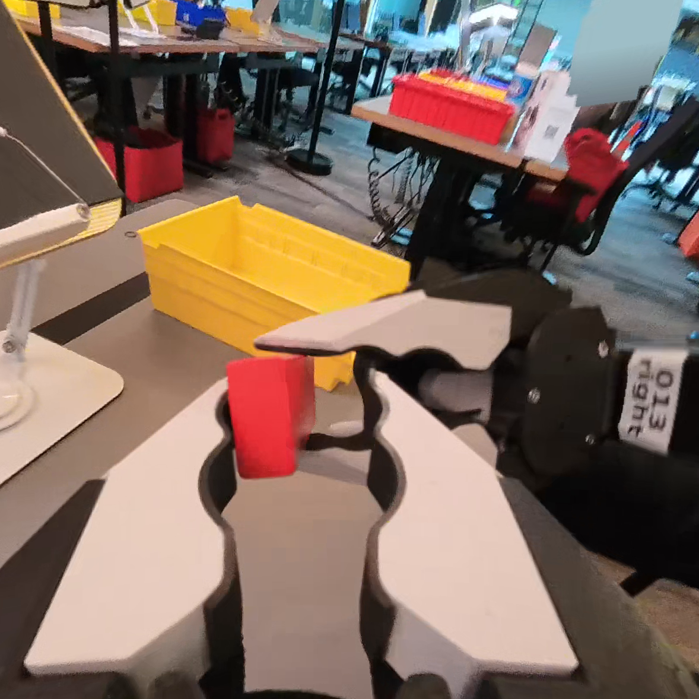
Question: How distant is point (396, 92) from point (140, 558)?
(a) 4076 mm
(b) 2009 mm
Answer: (b) 2009 mm

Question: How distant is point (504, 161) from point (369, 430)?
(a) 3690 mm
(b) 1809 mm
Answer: (b) 1809 mm

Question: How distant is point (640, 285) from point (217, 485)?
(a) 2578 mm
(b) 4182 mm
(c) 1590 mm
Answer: (b) 4182 mm

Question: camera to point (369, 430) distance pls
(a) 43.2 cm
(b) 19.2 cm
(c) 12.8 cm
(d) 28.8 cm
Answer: (c) 12.8 cm

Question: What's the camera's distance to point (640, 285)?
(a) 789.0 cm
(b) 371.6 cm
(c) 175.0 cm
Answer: (b) 371.6 cm

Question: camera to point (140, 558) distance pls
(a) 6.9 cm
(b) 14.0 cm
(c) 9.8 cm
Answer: (a) 6.9 cm

